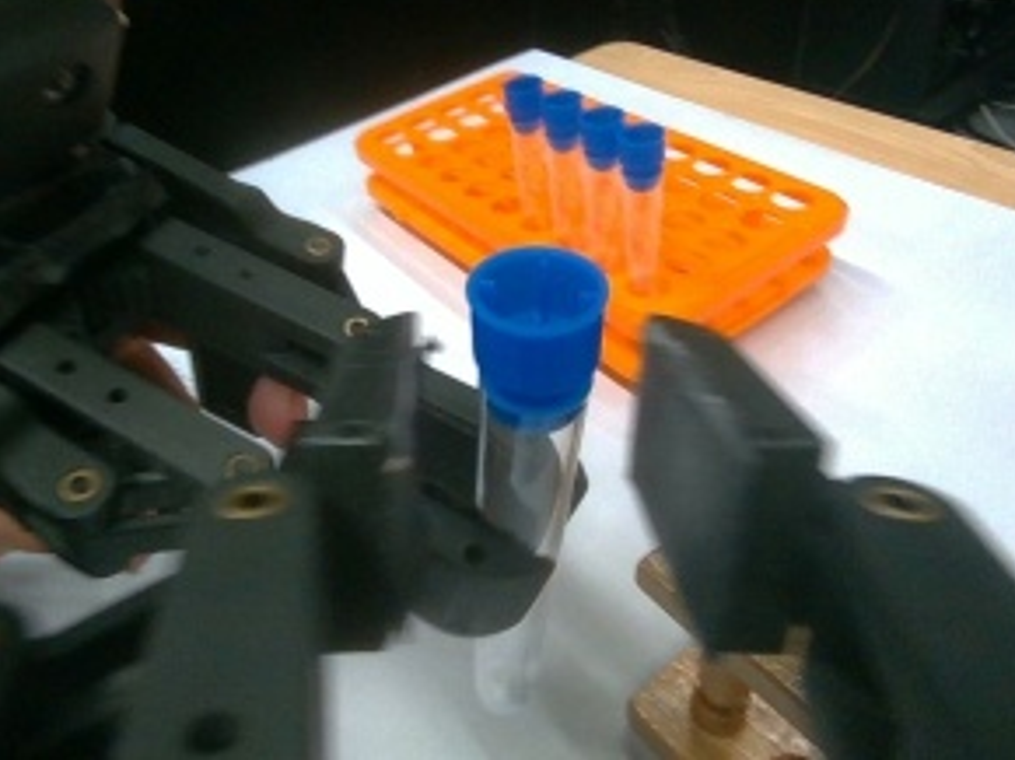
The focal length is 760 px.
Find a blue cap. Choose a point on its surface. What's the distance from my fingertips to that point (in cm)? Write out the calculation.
Where the fingertips would meet: pixel (514, 383), depth: about 11.2 cm
Blue cap: pixel (533, 288), depth: about 9.3 cm
Ahead = object depth - fingertip depth = 9.3 - 11.2 = -1.9 cm
Right of the fingertips: about 0.1 cm
Down from the fingertips: about -1.3 cm
Distance = sqrt(ahead^2 + right^2 + down^2) = sqrt((-1.9)^2 + 0.1^2 + (-1.3)^2) = 2.3 cm
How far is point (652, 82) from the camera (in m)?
0.606
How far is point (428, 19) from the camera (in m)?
1.308
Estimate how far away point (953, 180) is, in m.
0.446
